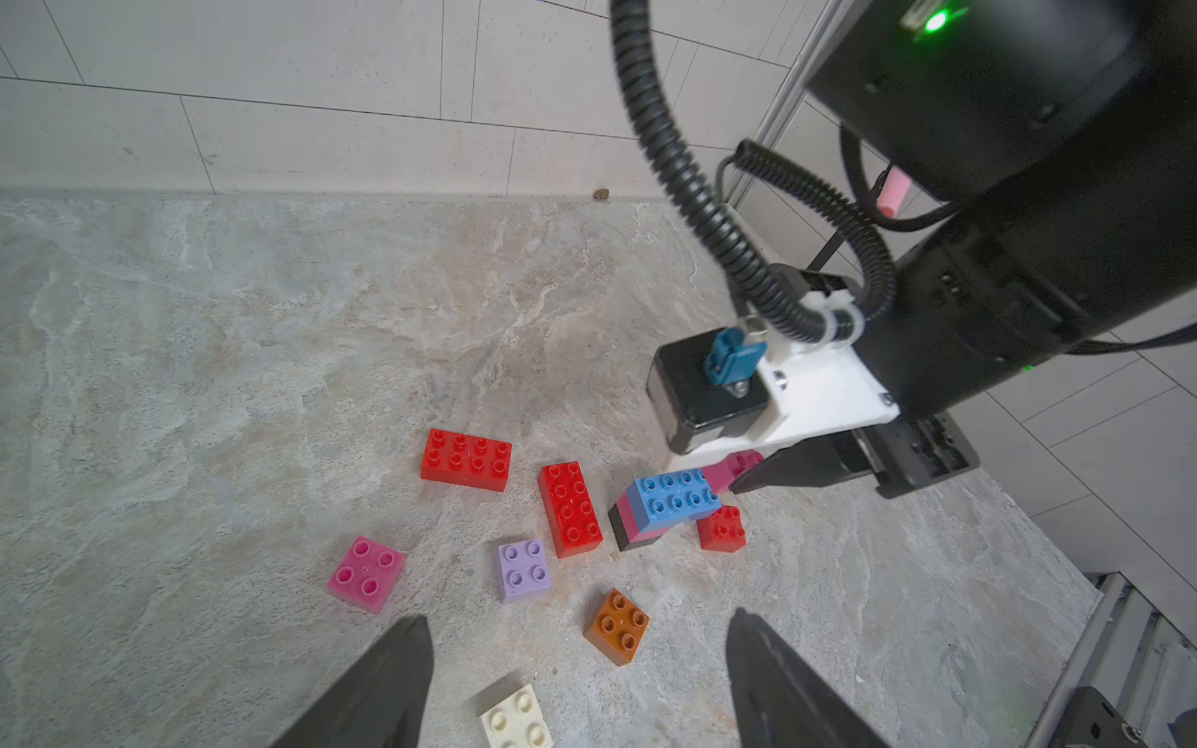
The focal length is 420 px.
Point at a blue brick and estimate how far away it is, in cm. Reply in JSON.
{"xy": [671, 500], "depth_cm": 29.2}
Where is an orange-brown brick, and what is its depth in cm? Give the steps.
Position in the image: (617, 629)
Endpoints: (597, 615), (640, 641)
Span in the image = √((640 − 597)² + (641 − 615)²) = 50 px
True span ≈ 3.2 cm
Depth = focal length × true span ÷ span in the image = 420 × 3.2 ÷ 50 = 26.9 cm
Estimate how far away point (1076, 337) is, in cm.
12.9
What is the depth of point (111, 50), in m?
0.330
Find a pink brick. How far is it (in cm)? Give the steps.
Position in the image: (368, 572)
Endpoints: (341, 560), (392, 587)
Span in the image = √((392 − 341)² + (587 − 560)²) = 58 px
True span ≈ 3.3 cm
Depth = focal length × true span ÷ span in the image = 420 × 3.3 ÷ 58 = 23.9 cm
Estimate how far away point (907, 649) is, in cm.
35.0
